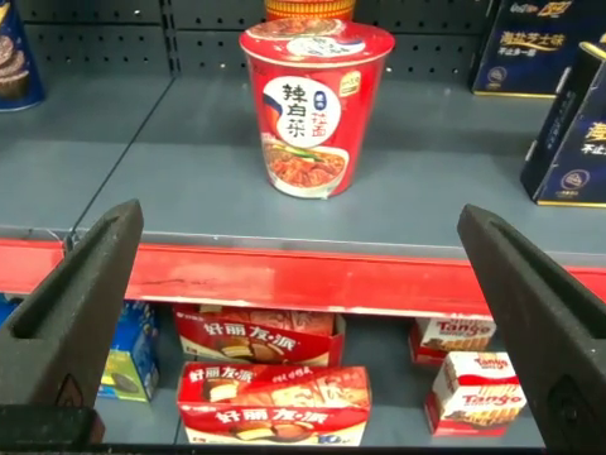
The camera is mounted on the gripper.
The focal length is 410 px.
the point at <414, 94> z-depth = 506 mm.
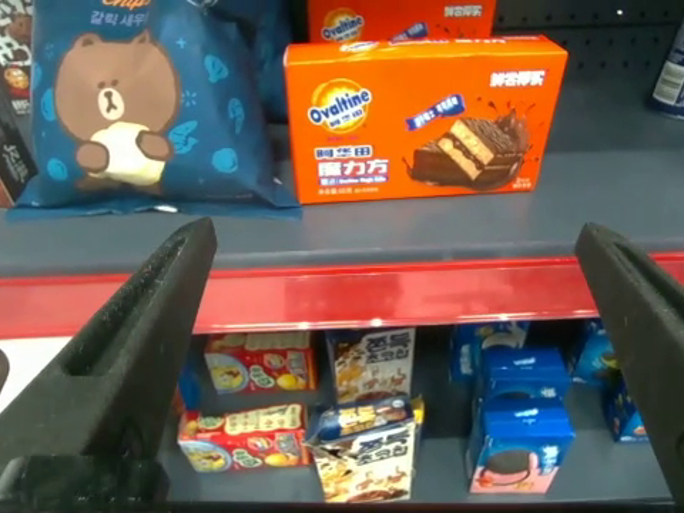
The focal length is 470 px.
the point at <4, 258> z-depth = 304 mm.
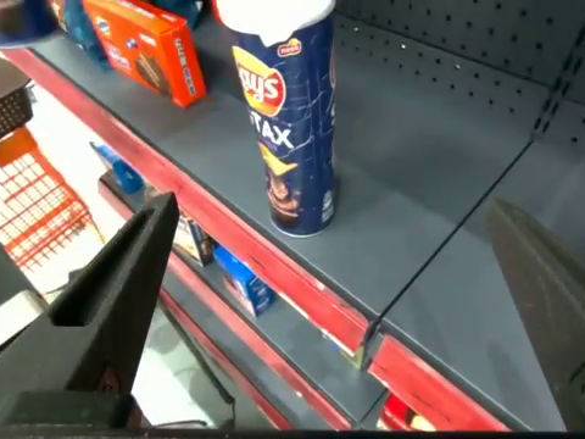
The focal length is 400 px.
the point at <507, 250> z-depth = 105 mm.
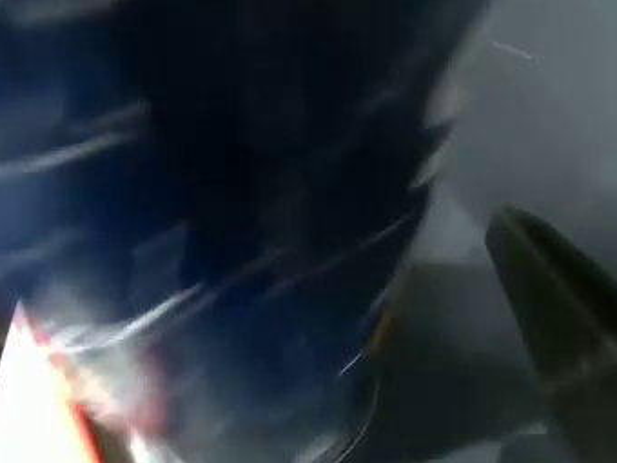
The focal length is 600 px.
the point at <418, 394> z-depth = 179 mm.
